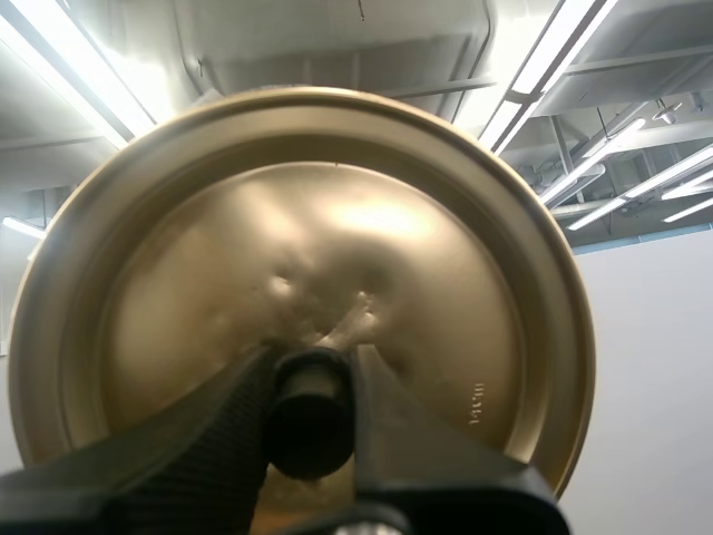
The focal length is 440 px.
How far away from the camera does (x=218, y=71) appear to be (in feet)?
6.157

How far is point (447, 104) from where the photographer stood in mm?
2385

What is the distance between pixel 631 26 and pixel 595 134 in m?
1.476

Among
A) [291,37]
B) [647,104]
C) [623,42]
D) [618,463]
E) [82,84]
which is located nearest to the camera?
[618,463]

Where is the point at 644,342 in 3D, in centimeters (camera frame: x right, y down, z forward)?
(34.0, 9.3, 52.1)

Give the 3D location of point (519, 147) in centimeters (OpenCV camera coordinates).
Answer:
(121.2, -92.7, 337.2)

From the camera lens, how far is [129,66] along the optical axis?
1760 mm

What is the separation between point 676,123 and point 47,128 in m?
3.657

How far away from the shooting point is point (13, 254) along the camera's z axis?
2.910 metres

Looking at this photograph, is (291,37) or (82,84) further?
(291,37)

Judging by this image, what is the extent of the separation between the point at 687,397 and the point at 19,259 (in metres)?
3.656

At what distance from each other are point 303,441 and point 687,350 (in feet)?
1.903

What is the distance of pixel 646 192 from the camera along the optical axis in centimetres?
393.2

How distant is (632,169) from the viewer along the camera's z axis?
384.6 cm

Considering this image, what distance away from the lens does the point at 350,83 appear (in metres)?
2.083

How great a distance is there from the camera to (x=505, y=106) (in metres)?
2.242

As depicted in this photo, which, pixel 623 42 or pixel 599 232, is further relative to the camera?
pixel 599 232

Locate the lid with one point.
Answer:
(446, 245)
